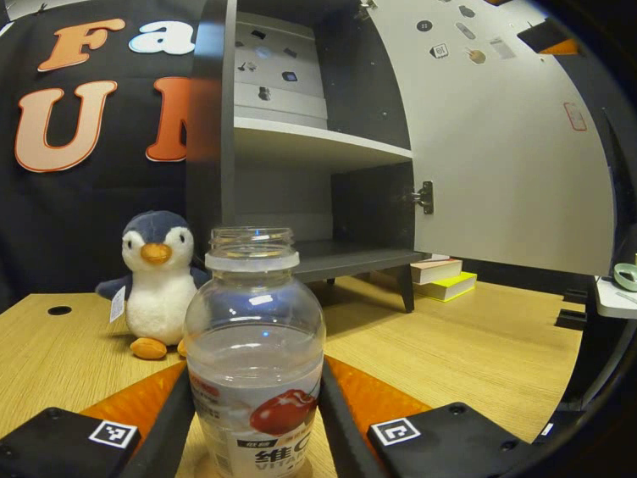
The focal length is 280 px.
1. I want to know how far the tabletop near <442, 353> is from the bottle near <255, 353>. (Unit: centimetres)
Looks like 34.8 centimeters.
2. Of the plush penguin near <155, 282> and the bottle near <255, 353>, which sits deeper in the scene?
The plush penguin is deeper.
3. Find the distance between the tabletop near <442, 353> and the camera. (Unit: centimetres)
Maybe 33.4 centimeters.
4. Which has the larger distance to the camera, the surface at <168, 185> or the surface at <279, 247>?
The more distant is the surface at <168, 185>.
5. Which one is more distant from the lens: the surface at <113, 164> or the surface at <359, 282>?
The surface at <359, 282> is further away.
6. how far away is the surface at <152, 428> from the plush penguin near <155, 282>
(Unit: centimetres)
About 29.9 centimeters, straight-line.
